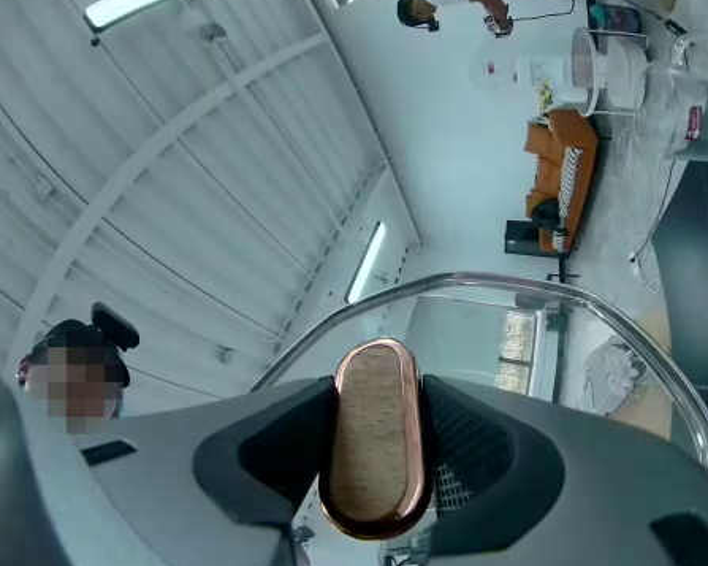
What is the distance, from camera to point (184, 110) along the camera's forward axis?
117.0cm

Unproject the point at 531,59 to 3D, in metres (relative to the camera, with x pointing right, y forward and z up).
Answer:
(1.507, 1.228, 1.937)

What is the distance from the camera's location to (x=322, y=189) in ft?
8.48

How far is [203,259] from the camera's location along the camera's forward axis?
168.0cm

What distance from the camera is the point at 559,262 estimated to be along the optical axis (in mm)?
2938

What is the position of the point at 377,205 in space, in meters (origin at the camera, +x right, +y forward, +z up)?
(0.356, 3.546, 1.196)

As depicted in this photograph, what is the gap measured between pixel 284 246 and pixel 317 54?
7.426 ft

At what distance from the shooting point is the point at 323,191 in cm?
260.0

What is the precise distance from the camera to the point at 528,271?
3.30 m

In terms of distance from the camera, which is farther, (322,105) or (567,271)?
(567,271)

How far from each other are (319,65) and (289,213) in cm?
181.7

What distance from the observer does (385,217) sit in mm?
3801

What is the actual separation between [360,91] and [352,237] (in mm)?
1884

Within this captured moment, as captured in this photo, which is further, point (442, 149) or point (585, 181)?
point (442, 149)

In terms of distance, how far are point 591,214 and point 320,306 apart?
3.20m

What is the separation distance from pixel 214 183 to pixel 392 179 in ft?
8.56

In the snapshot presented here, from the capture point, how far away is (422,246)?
4.63 m

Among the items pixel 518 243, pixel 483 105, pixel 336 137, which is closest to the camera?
pixel 483 105

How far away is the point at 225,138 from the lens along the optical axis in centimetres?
161.5

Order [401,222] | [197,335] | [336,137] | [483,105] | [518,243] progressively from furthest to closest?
[401,222] > [518,243] > [336,137] > [483,105] > [197,335]

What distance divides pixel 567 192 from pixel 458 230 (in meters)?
2.15

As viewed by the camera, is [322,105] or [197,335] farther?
[322,105]

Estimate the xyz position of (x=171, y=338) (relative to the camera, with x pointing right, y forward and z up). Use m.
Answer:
(-1.331, 1.543, -0.420)
